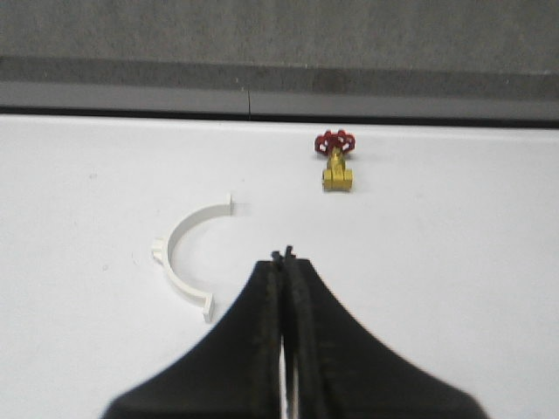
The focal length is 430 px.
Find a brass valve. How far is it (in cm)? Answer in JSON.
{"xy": [334, 144], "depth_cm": 53.9}
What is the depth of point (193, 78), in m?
0.56
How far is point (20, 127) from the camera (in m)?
0.60
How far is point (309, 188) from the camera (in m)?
0.53
